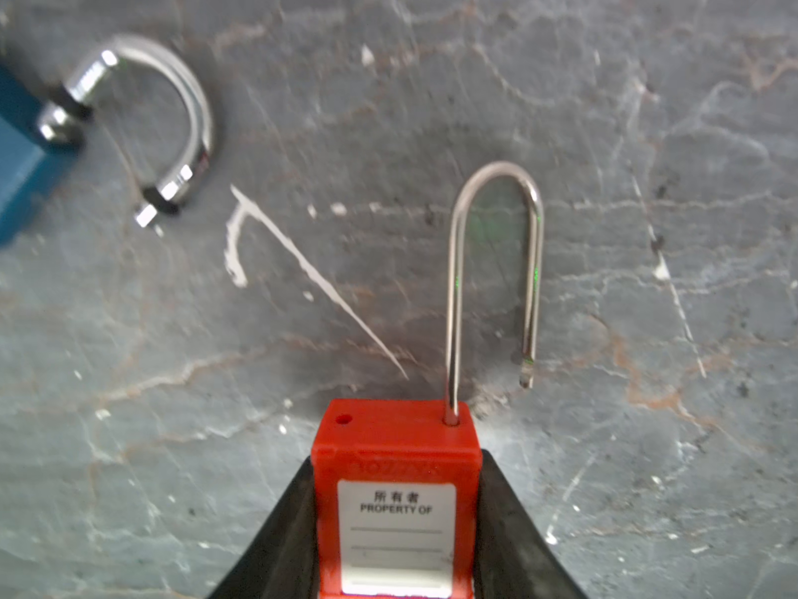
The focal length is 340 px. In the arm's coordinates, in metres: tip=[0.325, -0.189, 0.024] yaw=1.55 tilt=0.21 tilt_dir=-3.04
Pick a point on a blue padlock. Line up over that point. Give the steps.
Blue padlock: pixel (0, 142)
Where the gripper would land: (394, 478)
Error right in the picture ≈ -0.088 m
Error up in the picture ≈ 0.083 m
Picture right, in the arm's axes = (cos(yaw), sin(yaw)) = (cos(1.55), sin(1.55)) = (0.021, 1.000)
Picture up, in the arm's axes = (-sin(yaw), cos(yaw)) = (-1.000, 0.021)
Move = error right × picture right + error up × picture up = -0.088 × (0.021, 1.000) + 0.083 × (-1.000, 0.021) = (-0.085, -0.086) m
Goal = tip + move = (0.325, -0.189) + (-0.085, -0.086) = (0.240, -0.275) m
Length of the move = √((-0.085)² + (-0.086)²) = 0.121 m
Lined up to begin with (within 0.02 m)? 0.121 ≥ 0.02, so no
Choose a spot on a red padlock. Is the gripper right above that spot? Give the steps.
Red padlock: pixel (396, 454)
Where the gripper would land: (394, 478)
Error right in the picture ≈ 0.002 m
Error up in the picture ≈ 0.021 m
Picture right, in the arm's axes = (cos(yaw), sin(yaw)) = (cos(1.55), sin(1.55)) = (0.021, 1.000)
Picture up, in the arm's axes = (-sin(yaw), cos(yaw)) = (-1.000, 0.021)
Move = error right × picture right + error up × picture up = 0.002 × (0.021, 1.000) + 0.021 × (-1.000, 0.021) = (-0.021, 0.002) m
Goal = tip + move = (0.325, -0.189) + (-0.021, 0.002) = (0.304, -0.187) m
Length of the move = √((-0.021)² + 0.002²) = 0.021 m
Lined up (within 0.02 m)? 0.021 ≥ 0.02, so no
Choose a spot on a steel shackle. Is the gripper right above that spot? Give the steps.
Steel shackle: pixel (67, 109)
Where the gripper would land: (394, 478)
Error right in the picture ≈ -0.075 m
Error up in the picture ≈ 0.090 m
Picture right, in the arm's axes = (cos(yaw), sin(yaw)) = (cos(1.55), sin(1.55)) = (0.021, 1.000)
Picture up, in the arm's axes = (-sin(yaw), cos(yaw)) = (-1.000, 0.021)
Move = error right × picture right + error up × picture up = -0.075 × (0.021, 1.000) + 0.090 × (-1.000, 0.021) = (-0.092, -0.073) m
Goal = tip + move = (0.325, -0.189) + (-0.092, -0.073) = (0.233, -0.262) m
Length of the move = √((-0.092)² + (-0.073)²) = 0.117 m
Lined up (within 0.02 m)? 0.117 ≥ 0.02, so no
